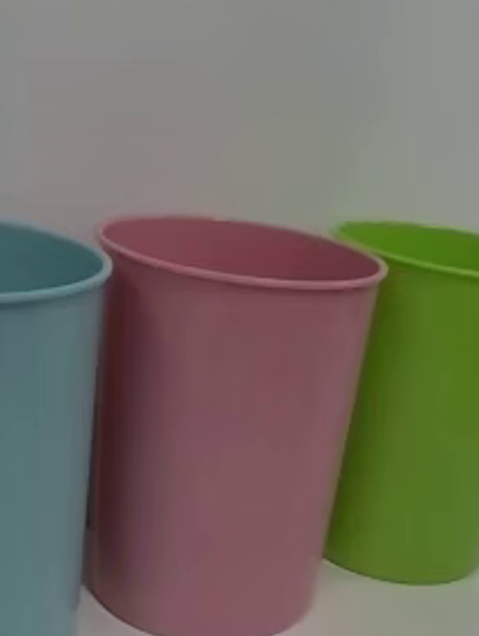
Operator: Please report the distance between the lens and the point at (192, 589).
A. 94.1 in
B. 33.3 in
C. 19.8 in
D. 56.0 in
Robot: C.
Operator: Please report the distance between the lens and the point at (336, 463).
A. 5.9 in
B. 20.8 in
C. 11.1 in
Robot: B.
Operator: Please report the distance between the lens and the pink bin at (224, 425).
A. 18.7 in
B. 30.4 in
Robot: A.
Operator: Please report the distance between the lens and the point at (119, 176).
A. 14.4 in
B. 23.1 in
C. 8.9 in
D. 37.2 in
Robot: B.
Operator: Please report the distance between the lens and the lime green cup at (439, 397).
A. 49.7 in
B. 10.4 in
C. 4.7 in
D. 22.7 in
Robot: D.
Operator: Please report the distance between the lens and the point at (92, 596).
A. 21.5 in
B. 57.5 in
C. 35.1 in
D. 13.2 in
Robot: A.
